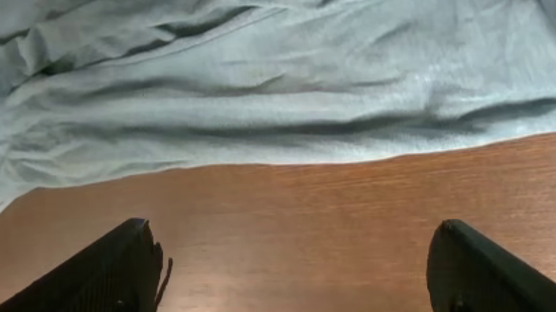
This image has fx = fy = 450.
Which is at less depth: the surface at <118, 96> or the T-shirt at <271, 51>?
T-shirt at <271, 51>
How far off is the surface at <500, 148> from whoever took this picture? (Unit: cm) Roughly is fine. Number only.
27
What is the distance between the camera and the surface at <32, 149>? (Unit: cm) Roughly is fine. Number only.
40
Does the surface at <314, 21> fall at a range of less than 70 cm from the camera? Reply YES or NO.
YES
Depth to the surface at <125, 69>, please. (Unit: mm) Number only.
345
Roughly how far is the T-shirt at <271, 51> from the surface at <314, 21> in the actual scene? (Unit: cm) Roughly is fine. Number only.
3
